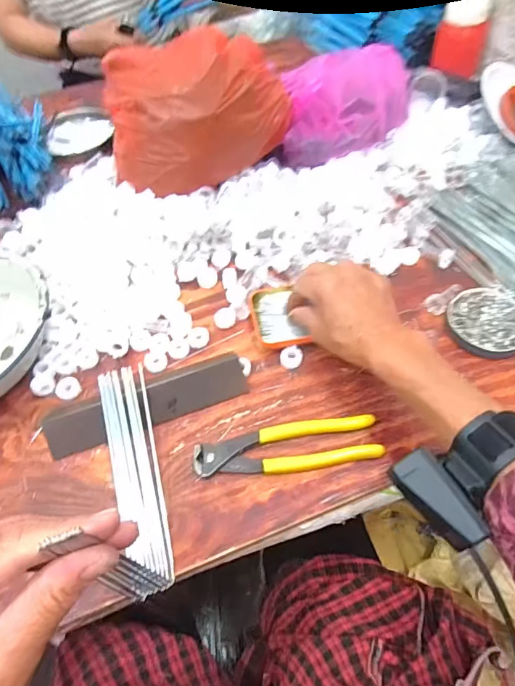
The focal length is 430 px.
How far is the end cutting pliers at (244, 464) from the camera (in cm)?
39.6
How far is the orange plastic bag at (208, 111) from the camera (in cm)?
55.0
